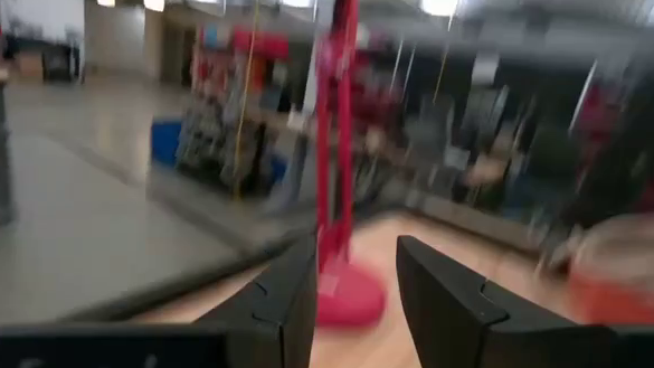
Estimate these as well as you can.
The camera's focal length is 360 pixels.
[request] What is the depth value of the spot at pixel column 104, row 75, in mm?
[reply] 5718 mm
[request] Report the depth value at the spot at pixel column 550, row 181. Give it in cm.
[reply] 287.4 cm
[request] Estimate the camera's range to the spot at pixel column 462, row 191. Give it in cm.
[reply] 269.2 cm
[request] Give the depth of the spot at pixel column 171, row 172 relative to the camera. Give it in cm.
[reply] 366.8 cm
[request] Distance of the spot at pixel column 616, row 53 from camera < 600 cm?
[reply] yep
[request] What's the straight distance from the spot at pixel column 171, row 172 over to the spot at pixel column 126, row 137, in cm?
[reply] 140.4 cm
